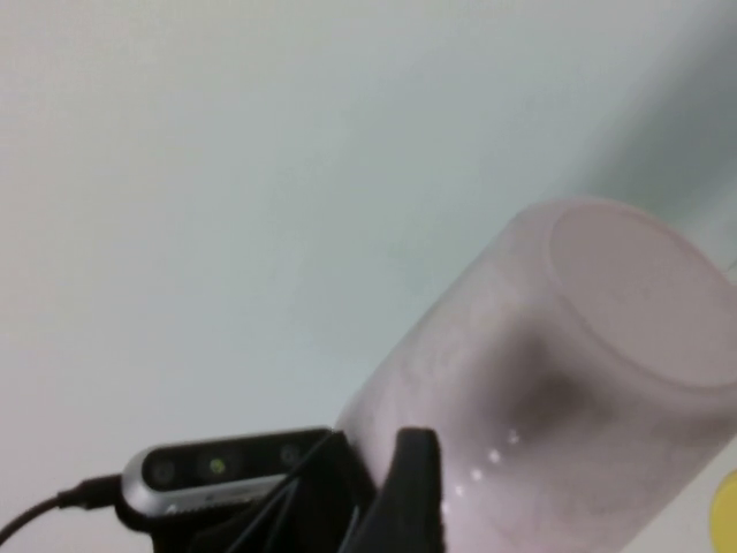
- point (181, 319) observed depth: 430 millimeters.
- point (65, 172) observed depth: 367 millimeters.
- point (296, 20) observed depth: 329 millimeters.
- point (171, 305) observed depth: 423 millimeters.
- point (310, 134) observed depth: 360 millimeters.
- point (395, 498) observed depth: 94 millimeters.
